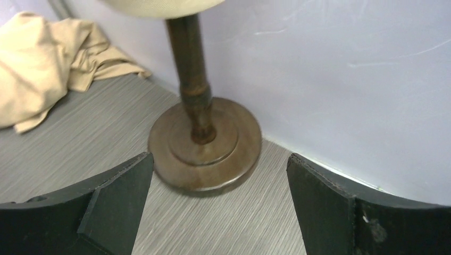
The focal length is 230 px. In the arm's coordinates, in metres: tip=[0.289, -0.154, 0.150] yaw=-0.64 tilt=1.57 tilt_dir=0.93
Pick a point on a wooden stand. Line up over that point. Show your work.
Wooden stand: at (206, 136)
Going straight down, the gripper lands at: (230, 225)
Error right in the image ≈ -0.025 m
Error up in the image ≈ 0.094 m
Image right, in the arm's axes = (cos(yaw), sin(yaw)) = (cos(-0.64), sin(-0.64)) = (0.802, -0.597)
Image up, in the arm's axes = (-sin(yaw), cos(yaw)) = (0.597, 0.802)
Move = error right * image right + error up * image up = -0.025 * (0.802, -0.597) + 0.094 * (0.597, 0.802) = (0.036, 0.090) m
New position = tip + move = (0.289, -0.154) + (0.036, 0.090) = (0.325, -0.064) m
Length of the move = sqrt(0.036^2 + 0.090^2) = 0.097 m
Lined up to begin with (within 0.02 m)? 0.097 >= 0.02, so no
